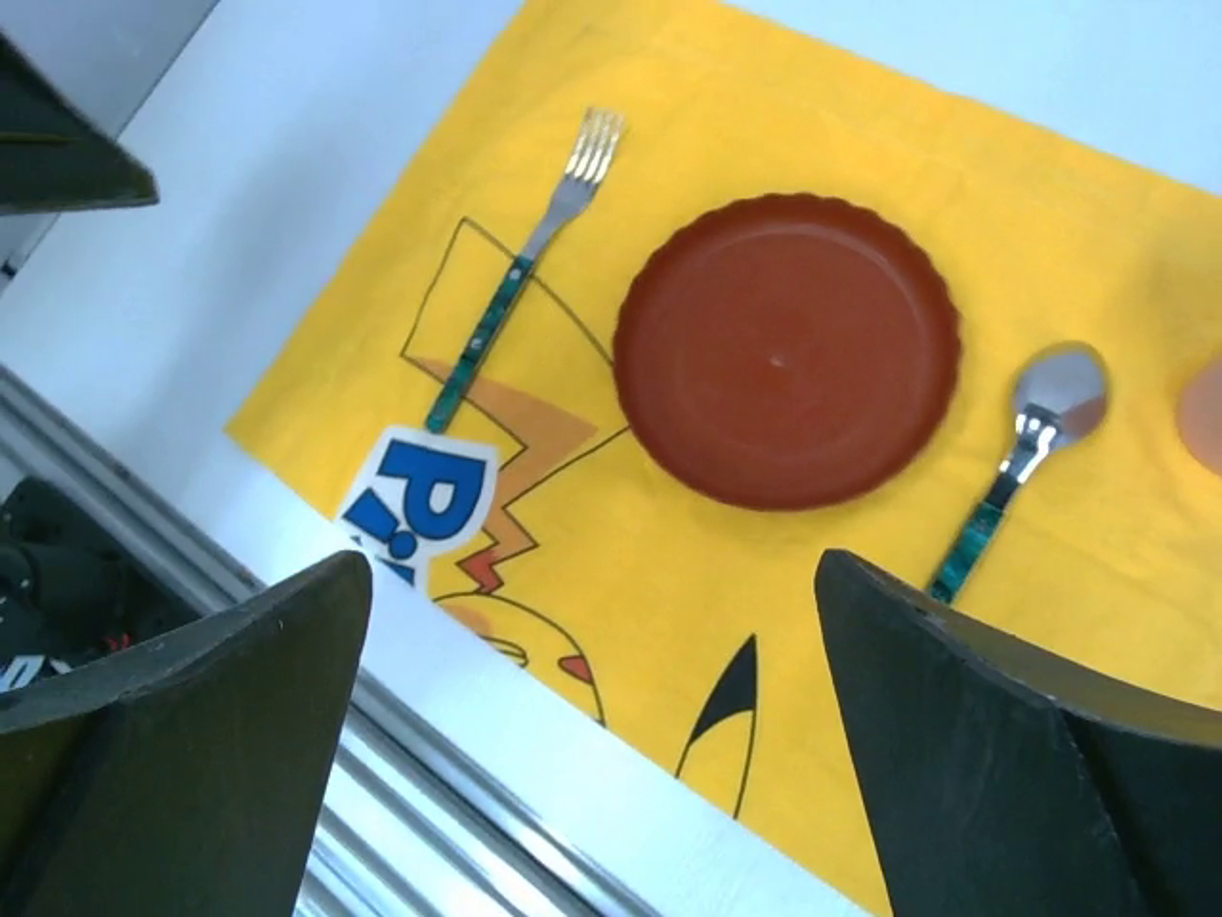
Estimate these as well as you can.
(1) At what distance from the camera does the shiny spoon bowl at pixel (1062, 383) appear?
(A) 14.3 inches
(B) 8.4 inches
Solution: (A) 14.3 inches
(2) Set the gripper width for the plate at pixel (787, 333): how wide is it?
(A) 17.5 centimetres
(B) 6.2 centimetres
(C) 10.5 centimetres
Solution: (A) 17.5 centimetres
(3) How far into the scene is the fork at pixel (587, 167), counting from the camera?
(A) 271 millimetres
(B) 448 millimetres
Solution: (B) 448 millimetres
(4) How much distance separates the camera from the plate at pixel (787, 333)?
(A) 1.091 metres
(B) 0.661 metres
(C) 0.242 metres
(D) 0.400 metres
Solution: (D) 0.400 metres
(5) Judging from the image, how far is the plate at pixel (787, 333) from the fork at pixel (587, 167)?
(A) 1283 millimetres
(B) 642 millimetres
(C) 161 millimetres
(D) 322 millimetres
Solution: (C) 161 millimetres
